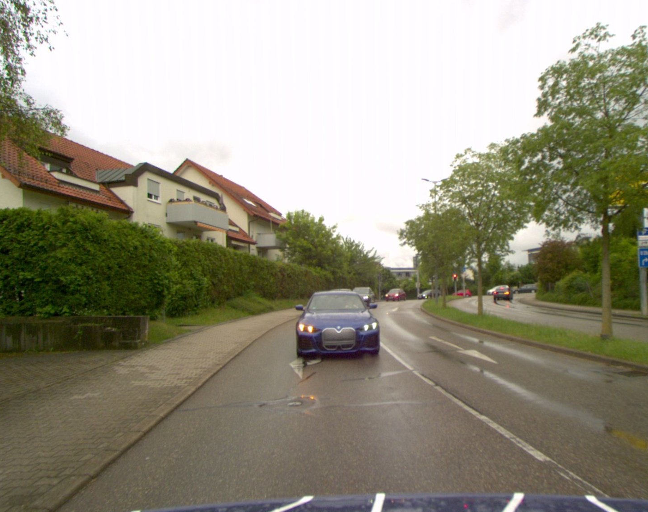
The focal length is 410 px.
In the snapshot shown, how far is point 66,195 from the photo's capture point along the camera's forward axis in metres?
22.2

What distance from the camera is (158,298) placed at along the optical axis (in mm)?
13437

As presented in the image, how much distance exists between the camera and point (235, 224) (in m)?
41.5

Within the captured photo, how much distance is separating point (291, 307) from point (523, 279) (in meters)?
57.1

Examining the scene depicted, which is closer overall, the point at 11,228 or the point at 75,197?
the point at 11,228

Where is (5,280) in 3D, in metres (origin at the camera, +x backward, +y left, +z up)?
(-11.22, 7.62, -0.66)

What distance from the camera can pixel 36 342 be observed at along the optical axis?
1070 centimetres

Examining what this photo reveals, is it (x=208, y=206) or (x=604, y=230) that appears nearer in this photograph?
(x=604, y=230)

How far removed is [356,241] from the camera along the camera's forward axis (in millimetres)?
55184

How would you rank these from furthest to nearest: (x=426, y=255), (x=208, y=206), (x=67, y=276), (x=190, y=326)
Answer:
(x=208, y=206)
(x=426, y=255)
(x=190, y=326)
(x=67, y=276)

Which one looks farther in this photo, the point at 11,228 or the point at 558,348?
the point at 11,228

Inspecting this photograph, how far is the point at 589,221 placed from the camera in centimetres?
765

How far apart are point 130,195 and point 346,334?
2245 centimetres

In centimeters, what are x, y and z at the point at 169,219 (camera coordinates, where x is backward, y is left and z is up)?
(-2886, 975, 226)

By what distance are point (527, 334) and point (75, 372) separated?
1153cm

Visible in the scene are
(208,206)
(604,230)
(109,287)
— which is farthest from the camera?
(208,206)

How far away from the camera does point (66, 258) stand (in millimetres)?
10834

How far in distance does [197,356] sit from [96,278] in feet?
11.3

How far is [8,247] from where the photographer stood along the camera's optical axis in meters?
11.1

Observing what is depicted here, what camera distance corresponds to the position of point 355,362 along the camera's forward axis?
28.4ft

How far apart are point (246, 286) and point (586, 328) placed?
18132 millimetres

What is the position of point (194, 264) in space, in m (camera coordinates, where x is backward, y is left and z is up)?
(-18.54, 5.35, -0.42)

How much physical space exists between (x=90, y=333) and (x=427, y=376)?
783 centimetres
